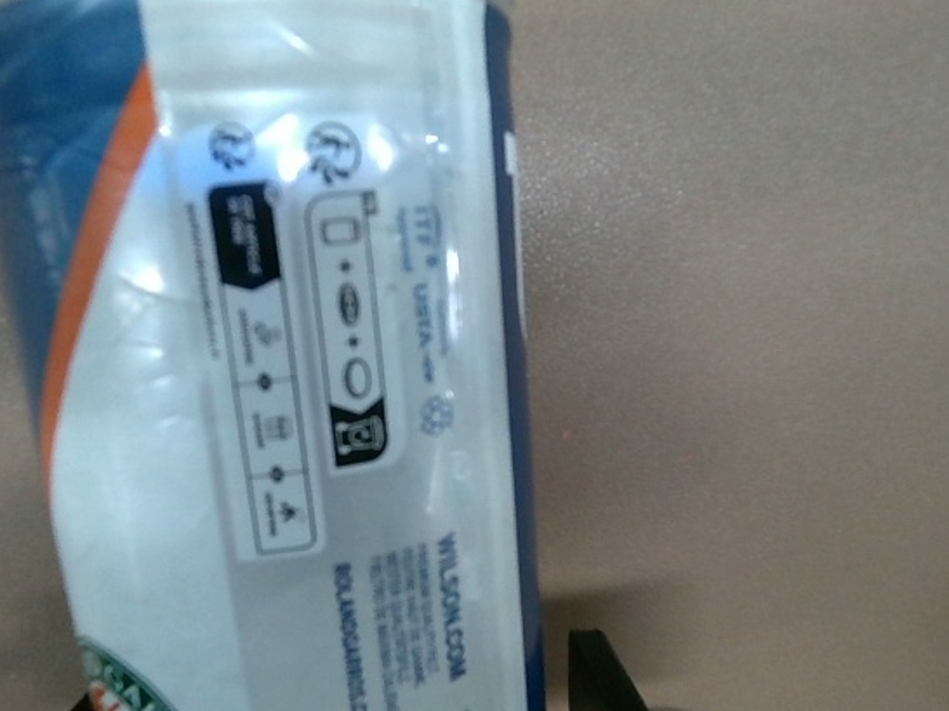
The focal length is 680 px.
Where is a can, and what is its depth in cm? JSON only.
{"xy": [251, 179], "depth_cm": 7.7}
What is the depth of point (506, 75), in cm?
9.4
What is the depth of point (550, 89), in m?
0.135
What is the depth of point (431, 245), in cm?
8.6
